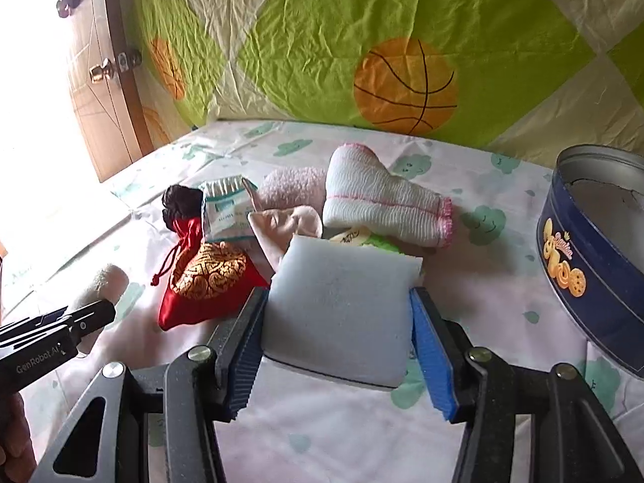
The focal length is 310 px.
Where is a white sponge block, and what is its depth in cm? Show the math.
Pixel: (338, 316)
Endpoints: (268, 295), (411, 324)
Apparent size = sqrt((411 - 268)**2 + (324 - 295)**2) = 146 px
True size ~ 5.4 cm
Depth = focal length * true size / apparent size = 310 * 5.4 / 146 = 11.5 cm
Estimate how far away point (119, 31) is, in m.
0.555
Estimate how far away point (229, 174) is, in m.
0.389
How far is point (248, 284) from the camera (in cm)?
20.4
